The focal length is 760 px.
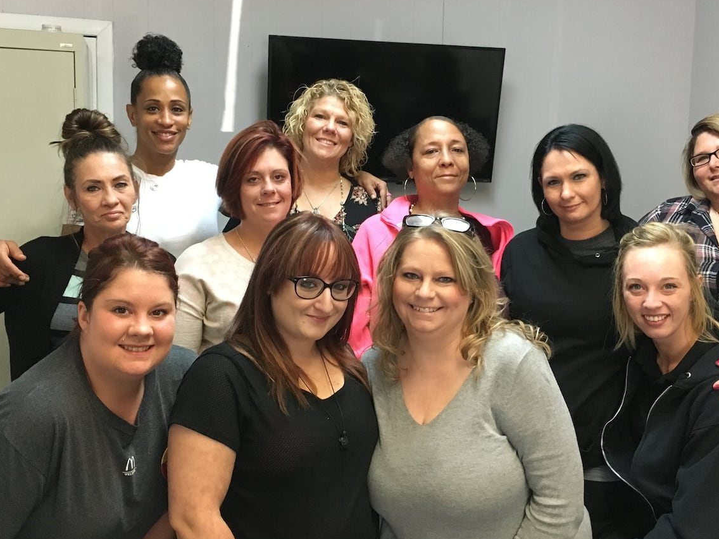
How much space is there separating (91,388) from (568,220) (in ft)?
4.40

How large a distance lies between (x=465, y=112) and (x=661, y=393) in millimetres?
2594

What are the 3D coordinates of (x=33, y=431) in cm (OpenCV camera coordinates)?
(-62, 31, 147)

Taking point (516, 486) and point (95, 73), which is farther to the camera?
point (95, 73)

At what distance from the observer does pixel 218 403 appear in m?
1.51

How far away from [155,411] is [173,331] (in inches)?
7.6

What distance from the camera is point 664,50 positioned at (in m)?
4.50

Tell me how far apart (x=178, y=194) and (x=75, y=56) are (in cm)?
81

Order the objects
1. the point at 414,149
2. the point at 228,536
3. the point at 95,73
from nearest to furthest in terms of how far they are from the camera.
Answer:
the point at 228,536 → the point at 414,149 → the point at 95,73

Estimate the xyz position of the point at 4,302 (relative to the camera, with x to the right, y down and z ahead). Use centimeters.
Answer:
(-97, 9, 213)

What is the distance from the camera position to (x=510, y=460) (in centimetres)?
164

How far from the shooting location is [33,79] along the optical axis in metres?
3.04

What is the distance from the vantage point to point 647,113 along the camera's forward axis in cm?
453

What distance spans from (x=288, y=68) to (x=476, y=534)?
114 inches

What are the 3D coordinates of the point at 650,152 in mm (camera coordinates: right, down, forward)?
(1769, -714, 4555)

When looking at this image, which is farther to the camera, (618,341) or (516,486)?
(618,341)

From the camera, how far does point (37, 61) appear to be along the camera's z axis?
303 centimetres

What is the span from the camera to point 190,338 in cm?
202

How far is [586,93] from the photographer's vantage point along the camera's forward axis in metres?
4.44

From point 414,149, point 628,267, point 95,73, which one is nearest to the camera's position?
point 628,267

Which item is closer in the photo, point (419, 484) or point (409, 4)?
point (419, 484)

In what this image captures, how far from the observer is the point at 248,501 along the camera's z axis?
156 centimetres

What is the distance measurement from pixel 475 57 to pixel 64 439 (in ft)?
10.7
